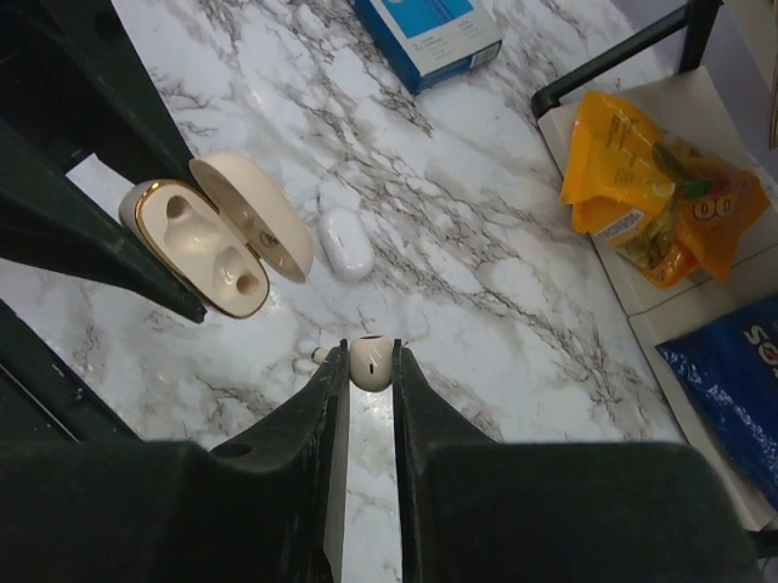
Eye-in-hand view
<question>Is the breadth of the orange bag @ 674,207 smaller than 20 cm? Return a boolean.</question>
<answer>True</answer>
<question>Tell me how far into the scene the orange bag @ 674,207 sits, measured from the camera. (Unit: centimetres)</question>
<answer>42.3</answer>
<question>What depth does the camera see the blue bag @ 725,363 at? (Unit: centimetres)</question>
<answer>45.6</answer>
